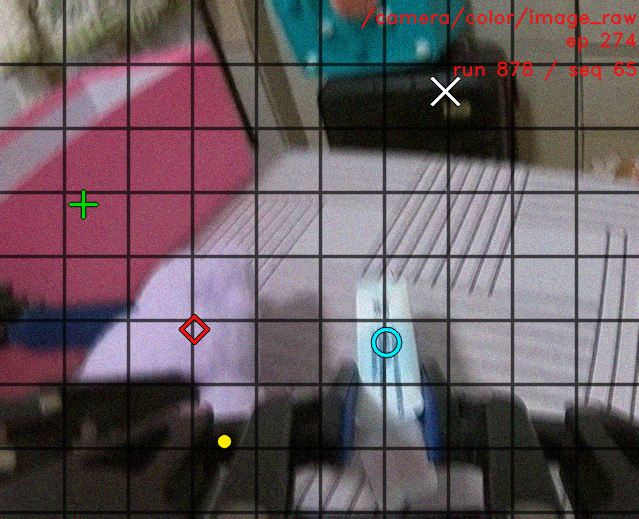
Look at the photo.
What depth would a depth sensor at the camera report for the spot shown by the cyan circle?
146 mm
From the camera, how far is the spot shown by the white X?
767 mm
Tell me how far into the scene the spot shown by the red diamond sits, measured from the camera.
158 mm
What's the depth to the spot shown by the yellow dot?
93 mm
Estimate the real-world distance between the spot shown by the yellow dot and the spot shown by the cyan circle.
67 mm
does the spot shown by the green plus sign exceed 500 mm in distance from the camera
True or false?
false
